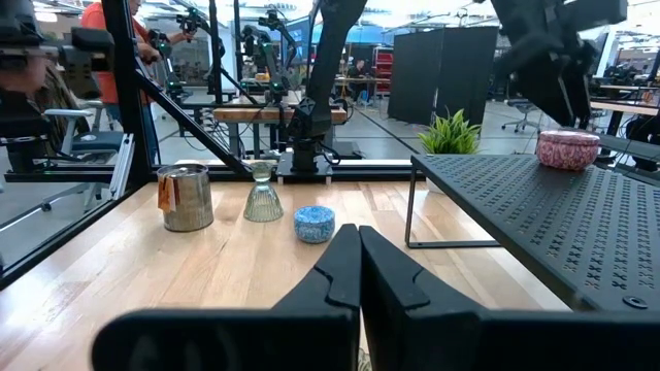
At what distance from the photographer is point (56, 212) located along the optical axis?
1.904 ft

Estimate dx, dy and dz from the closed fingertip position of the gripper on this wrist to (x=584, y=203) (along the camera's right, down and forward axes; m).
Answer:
(0.221, -0.003, 0.192)

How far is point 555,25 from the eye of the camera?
0.398 m

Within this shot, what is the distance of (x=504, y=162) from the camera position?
0.434 metres

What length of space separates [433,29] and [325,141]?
401.3cm

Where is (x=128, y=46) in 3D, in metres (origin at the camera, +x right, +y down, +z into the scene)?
(-0.387, -0.270, 0.642)

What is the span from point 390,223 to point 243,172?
1.182 feet

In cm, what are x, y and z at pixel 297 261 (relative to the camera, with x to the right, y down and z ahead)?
(-4.2, 10.1, 45.3)

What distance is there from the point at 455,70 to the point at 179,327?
185.83 inches

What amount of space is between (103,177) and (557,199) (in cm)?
82.0

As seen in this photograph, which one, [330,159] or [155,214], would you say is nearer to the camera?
[155,214]

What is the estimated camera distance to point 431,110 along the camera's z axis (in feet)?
14.592

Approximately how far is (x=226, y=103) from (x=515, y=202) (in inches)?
78.29

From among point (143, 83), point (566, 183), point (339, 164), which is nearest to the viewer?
point (566, 183)

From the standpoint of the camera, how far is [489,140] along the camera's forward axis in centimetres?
402.3

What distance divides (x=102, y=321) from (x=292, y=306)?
1.240 feet

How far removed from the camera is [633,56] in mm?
3315

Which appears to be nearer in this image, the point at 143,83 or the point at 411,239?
the point at 411,239

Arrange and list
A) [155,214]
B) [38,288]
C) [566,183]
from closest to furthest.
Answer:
[566,183]
[38,288]
[155,214]

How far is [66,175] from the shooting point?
72.2 centimetres

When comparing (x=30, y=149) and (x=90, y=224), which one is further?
(x=30, y=149)

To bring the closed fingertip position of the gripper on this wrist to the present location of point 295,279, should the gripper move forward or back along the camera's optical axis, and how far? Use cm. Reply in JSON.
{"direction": "forward", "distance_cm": 30.3}

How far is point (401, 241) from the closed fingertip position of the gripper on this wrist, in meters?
0.417

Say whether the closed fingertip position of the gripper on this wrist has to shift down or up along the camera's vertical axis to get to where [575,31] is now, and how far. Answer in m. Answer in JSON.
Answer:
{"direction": "up", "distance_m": 0.203}

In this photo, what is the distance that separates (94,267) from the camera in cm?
42.8

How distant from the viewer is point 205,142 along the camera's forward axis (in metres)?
0.717

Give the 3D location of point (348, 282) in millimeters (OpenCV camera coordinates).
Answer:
(4, 20, 69)
